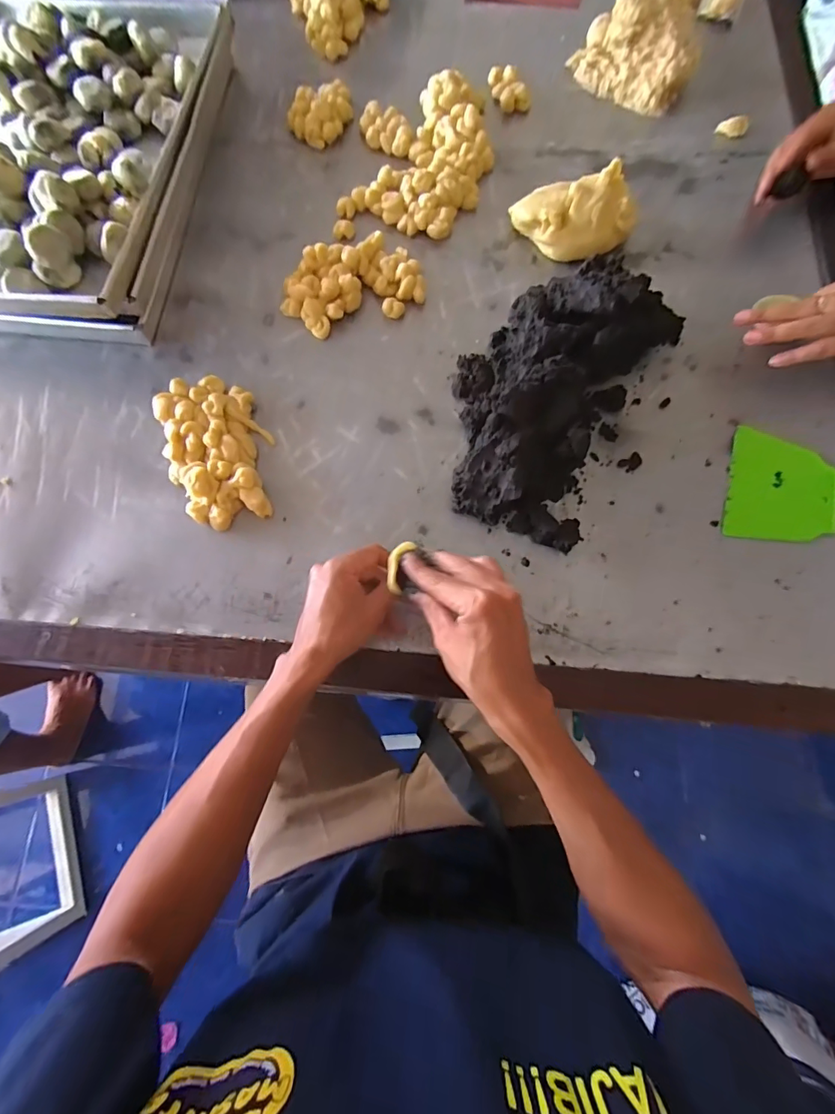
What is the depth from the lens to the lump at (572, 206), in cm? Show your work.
Edges: (516, 231), (629, 188)
Physical size across the view: about 14.2 cm
Size in pixels = sqrt((629 - 516)^2 + (231 - 188)^2) = 121 px
Focal length: about 450 px
Depth = focal length * physical size / size in pixels = 450 * 14.2 / 121 = 52.8 cm
